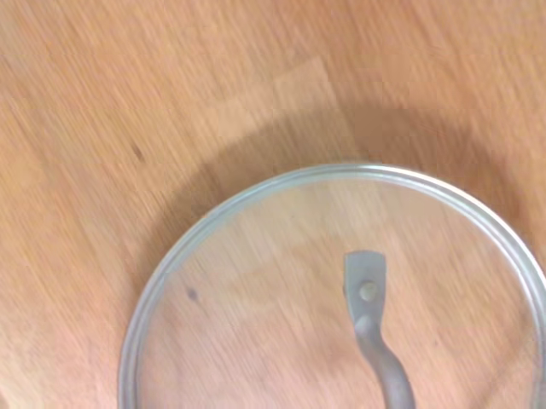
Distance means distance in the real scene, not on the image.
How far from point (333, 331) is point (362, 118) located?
8.1 centimetres

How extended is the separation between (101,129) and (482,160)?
0.139 m

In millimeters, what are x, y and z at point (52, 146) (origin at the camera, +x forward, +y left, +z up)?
(169, 75, 20)

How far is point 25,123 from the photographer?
0.167 metres

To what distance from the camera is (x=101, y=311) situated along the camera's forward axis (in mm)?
180

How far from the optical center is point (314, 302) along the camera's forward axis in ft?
0.631

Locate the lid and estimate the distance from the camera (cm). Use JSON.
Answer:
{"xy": [281, 281], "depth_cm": 18.9}

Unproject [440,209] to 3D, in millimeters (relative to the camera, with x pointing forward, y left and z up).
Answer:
(194, -61, -1)

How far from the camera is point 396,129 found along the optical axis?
0.189m

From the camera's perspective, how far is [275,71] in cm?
17.8

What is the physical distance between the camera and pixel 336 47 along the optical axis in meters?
0.181

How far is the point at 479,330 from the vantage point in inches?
8.14

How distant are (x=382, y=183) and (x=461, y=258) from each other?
0.148 ft

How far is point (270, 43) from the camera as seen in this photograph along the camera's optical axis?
177mm

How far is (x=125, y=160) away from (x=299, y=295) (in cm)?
7.9
